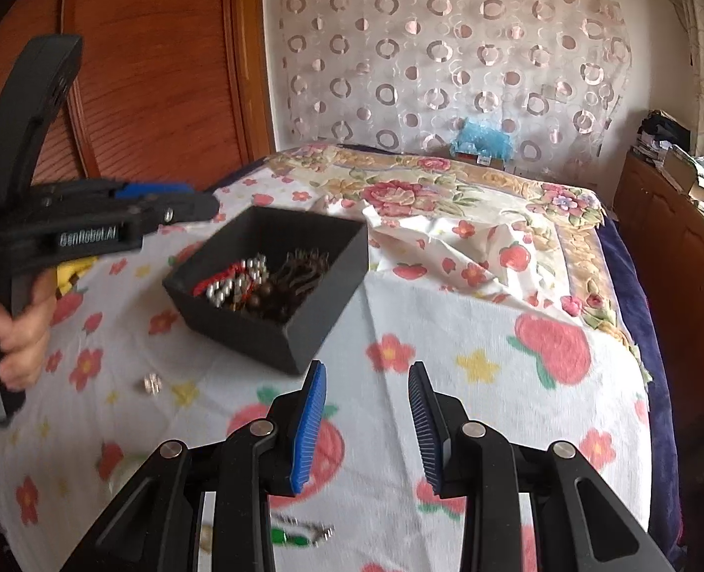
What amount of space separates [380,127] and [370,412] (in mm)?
2010

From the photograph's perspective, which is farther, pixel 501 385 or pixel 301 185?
pixel 301 185

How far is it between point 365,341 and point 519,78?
6.240ft

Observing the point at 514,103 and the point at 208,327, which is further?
the point at 514,103

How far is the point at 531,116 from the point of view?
1.39m

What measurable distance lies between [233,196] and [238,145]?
40.7 cm

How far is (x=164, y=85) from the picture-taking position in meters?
0.72

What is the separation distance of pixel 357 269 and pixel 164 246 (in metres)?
0.28

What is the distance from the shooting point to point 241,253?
11.41 inches

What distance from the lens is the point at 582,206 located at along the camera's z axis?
887 millimetres

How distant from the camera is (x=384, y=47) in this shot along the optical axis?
4.756 feet

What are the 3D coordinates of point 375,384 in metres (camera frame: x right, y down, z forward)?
(0.015, 0.067, 0.200)

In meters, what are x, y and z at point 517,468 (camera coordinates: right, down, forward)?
(0.044, 0.049, 0.063)

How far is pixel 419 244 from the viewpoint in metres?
0.70

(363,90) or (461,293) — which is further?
(363,90)

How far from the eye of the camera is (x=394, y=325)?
238mm

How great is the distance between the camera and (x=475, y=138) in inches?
62.95
